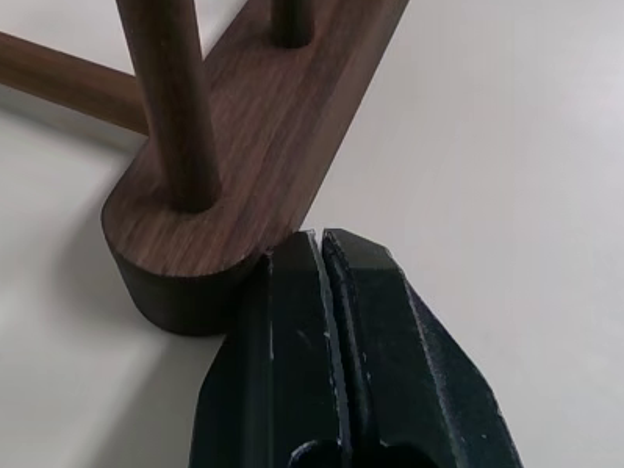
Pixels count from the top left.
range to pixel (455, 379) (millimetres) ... 69
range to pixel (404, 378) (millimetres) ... 64
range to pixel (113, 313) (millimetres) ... 99
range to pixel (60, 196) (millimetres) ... 111
